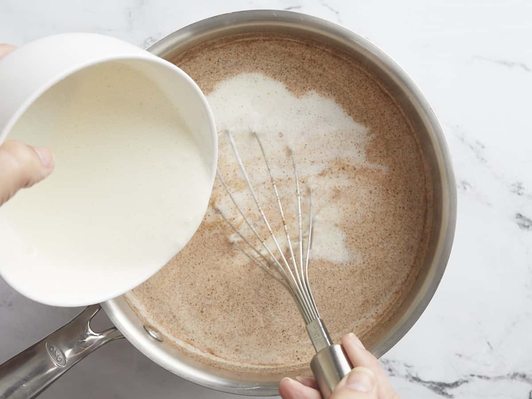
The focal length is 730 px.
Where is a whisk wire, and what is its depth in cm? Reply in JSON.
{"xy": [283, 266], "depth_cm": 47.1}
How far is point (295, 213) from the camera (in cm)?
46.8
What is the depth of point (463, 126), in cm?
48.4
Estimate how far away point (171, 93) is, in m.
0.383
